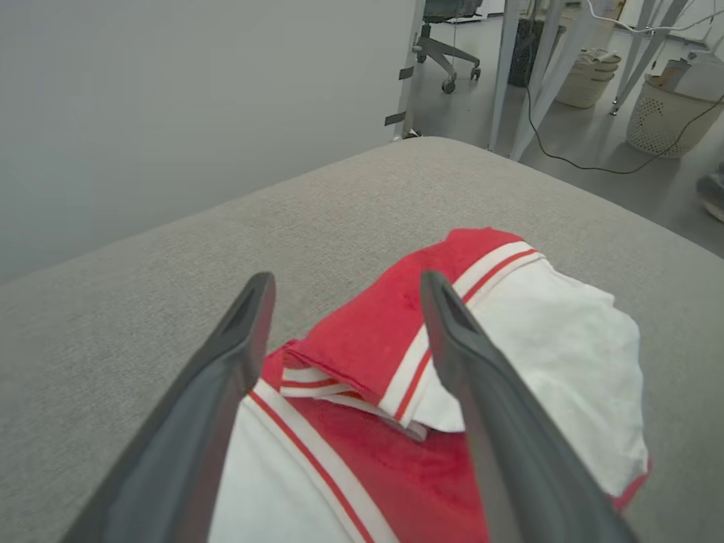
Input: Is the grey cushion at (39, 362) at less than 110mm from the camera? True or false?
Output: false
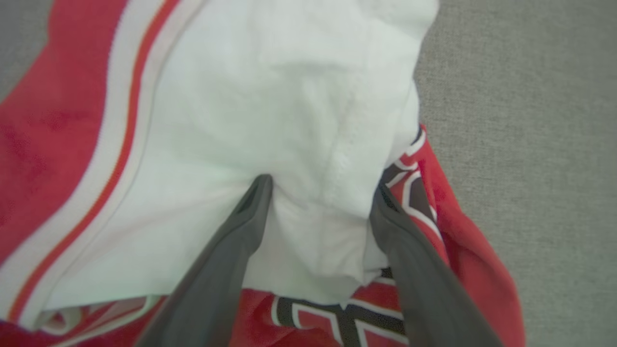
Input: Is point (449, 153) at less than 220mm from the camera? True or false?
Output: true
